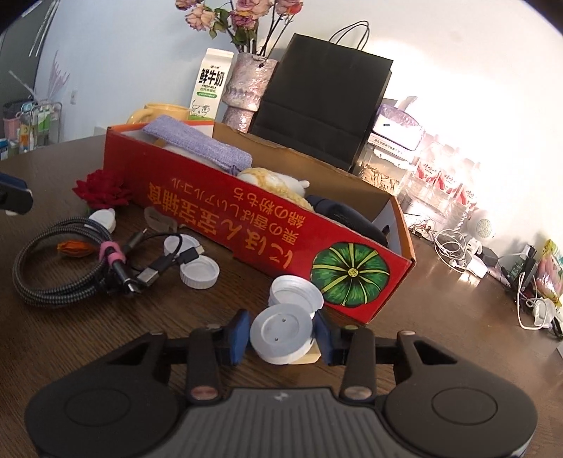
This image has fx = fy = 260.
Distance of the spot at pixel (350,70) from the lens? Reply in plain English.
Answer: The camera is separated from the spot at pixel (350,70) by 44.9 cm.
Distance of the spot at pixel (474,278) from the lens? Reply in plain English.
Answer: The camera is separated from the spot at pixel (474,278) by 43.6 cm.
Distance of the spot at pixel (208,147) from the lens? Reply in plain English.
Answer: The camera is separated from the spot at pixel (208,147) by 28.2 cm.
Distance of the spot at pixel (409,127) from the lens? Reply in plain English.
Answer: The camera is separated from the spot at pixel (409,127) by 43.3 cm.
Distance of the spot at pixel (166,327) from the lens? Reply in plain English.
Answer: The camera is separated from the spot at pixel (166,327) by 14.8 cm.
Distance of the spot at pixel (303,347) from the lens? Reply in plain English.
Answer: The camera is separated from the spot at pixel (303,347) by 14.3 cm.
